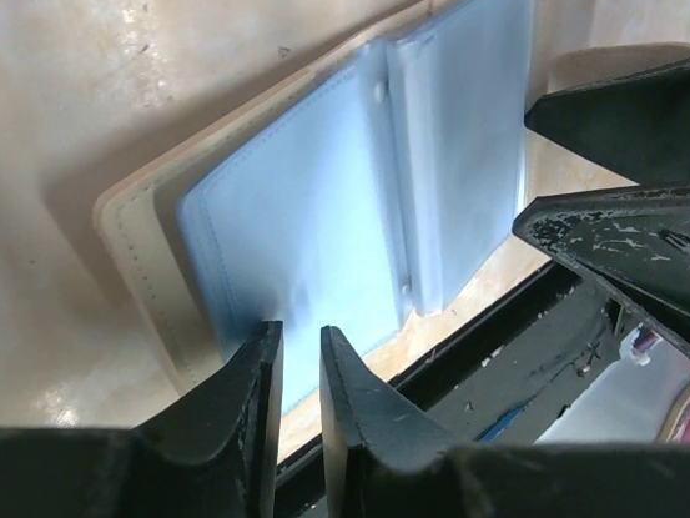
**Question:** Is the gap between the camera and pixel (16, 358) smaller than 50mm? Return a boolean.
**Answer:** False

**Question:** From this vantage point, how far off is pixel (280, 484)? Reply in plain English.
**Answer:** 207mm.

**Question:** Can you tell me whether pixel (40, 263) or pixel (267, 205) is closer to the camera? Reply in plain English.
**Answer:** Pretty sure it's pixel (40, 263).

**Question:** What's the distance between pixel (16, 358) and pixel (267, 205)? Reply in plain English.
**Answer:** Just about 65mm.

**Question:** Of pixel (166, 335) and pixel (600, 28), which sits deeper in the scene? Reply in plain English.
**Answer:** That would be pixel (600, 28).

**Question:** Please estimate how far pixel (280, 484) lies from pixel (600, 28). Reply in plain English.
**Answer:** Best guess: 215mm.

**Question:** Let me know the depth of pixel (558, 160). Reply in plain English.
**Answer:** About 238mm.

